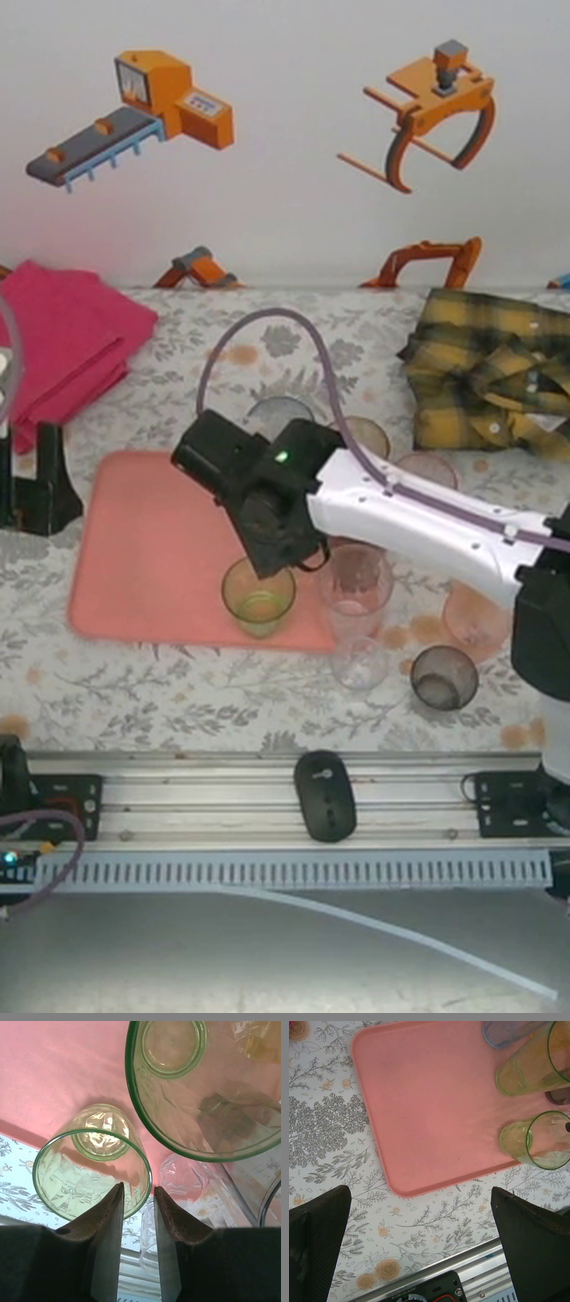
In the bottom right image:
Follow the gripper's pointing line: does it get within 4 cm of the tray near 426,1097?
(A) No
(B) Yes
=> A
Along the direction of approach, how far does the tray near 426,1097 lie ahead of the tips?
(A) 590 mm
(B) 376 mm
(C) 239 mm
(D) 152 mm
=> C
